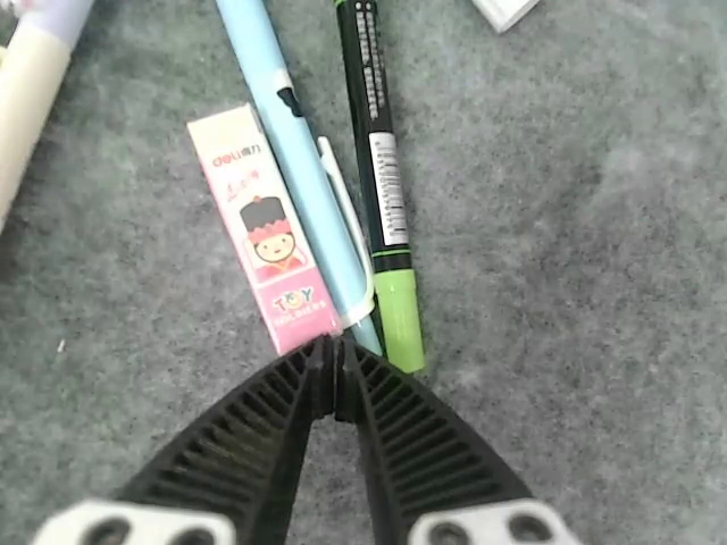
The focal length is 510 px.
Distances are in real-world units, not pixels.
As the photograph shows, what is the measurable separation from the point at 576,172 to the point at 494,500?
99 millimetres

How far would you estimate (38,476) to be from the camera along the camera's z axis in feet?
0.410

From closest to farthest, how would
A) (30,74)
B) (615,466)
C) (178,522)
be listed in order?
(178,522)
(30,74)
(615,466)

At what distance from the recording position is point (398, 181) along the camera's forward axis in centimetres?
13.0

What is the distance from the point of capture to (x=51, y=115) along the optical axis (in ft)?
0.425

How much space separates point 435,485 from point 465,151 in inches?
3.60

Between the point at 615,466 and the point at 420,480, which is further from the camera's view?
the point at 615,466

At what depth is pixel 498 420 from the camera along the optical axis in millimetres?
138

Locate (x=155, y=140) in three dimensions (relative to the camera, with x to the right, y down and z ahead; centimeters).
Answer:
(-5.7, -3.4, 13.3)

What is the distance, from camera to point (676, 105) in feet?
0.494

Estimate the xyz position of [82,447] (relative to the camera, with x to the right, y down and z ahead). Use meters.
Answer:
(-0.072, 0.043, 0.126)

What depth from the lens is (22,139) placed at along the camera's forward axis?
0.121 meters

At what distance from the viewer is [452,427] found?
95 mm

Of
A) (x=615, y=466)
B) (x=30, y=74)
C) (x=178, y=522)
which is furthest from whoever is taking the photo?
(x=615, y=466)

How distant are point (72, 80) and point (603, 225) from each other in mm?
147

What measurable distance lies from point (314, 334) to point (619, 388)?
87mm

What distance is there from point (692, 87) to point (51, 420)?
0.647ft

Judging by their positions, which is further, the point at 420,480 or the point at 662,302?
the point at 662,302

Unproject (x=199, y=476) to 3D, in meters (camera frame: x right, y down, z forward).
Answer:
(-0.028, 0.033, 0.083)

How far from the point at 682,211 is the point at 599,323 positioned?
42 mm

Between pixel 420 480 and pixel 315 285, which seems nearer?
pixel 420 480

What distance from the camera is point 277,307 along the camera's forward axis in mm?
120

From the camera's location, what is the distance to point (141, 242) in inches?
5.16
